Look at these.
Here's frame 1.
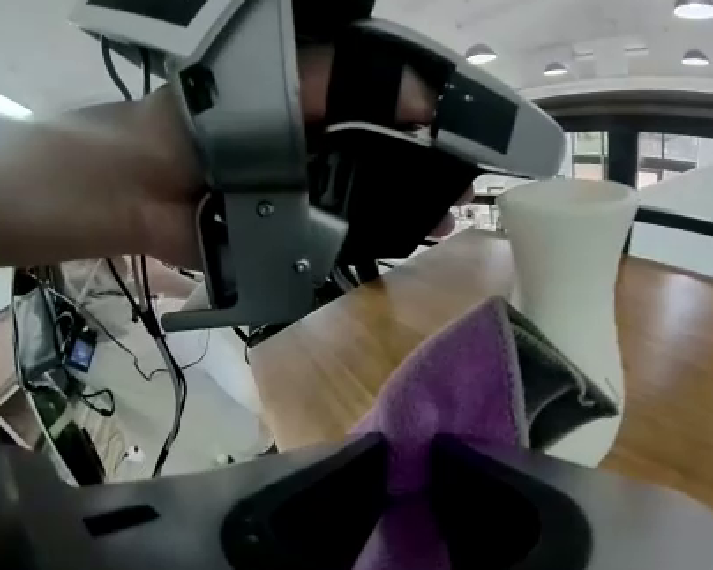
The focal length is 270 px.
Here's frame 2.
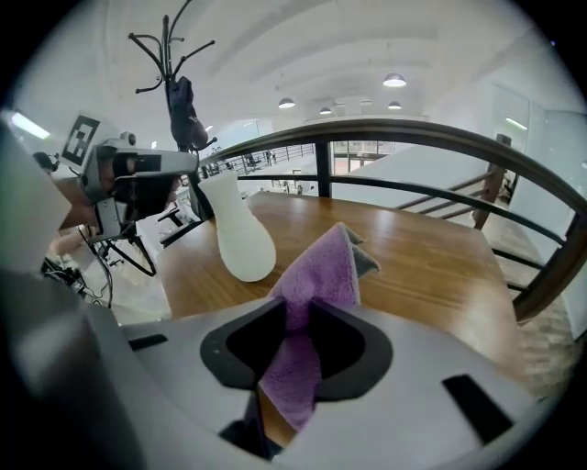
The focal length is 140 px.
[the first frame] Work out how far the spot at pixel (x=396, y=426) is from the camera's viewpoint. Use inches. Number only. 3.8
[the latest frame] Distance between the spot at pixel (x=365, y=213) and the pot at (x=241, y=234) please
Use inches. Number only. 15.0
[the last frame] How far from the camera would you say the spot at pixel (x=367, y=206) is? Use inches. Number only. 18.0
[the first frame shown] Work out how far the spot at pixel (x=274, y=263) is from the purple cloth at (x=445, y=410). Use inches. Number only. 3.4
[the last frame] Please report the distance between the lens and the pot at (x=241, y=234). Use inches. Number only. 8.2
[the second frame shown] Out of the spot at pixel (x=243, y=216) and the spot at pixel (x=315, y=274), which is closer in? spot at pixel (x=315, y=274)
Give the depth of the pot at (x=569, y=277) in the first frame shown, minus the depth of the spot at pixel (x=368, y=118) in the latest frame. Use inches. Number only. -11.2
